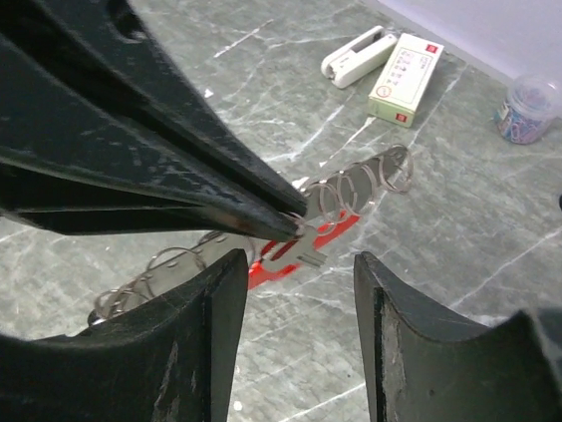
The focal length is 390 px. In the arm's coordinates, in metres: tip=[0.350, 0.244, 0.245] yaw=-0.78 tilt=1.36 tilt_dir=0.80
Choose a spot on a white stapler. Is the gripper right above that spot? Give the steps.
White stapler: at (366, 53)
Going straight down, the gripper lands at: (307, 255)
Error right in the image: about 0.060 m
Error up in the image: about 0.346 m
Image right, in the arm's axes = (cos(yaw), sin(yaw)) = (cos(-0.78), sin(-0.78)) = (0.711, -0.703)
Image up, in the arm's axes = (-sin(yaw), cos(yaw)) = (0.703, 0.711)
Move = error right * image right + error up * image up = 0.060 * (0.711, -0.703) + 0.346 * (0.703, 0.711) = (0.286, 0.204) m
New position = tip + move = (0.350, 0.244) + (0.286, 0.204) = (0.636, 0.448) m
Length of the move = sqrt(0.286^2 + 0.204^2) = 0.351 m
Lined up (within 0.02 m)? 0.351 >= 0.02, so no
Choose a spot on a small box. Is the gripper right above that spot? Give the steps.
Small box: at (395, 96)
Going straight down, the gripper lands at: (307, 255)
Error right in the image: about 0.089 m
Error up in the image: about 0.270 m
Image right, in the arm's axes = (cos(yaw), sin(yaw)) = (cos(-0.78), sin(-0.78)) = (0.711, -0.703)
Image up, in the arm's axes = (-sin(yaw), cos(yaw)) = (0.703, 0.711)
Move = error right * image right + error up * image up = 0.089 * (0.711, -0.703) + 0.270 * (0.703, 0.711) = (0.253, 0.129) m
New position = tip + move = (0.350, 0.244) + (0.253, 0.129) = (0.603, 0.373) m
Length of the move = sqrt(0.253^2 + 0.129^2) = 0.284 m
Lined up (within 0.02 m)? 0.284 >= 0.02, so no
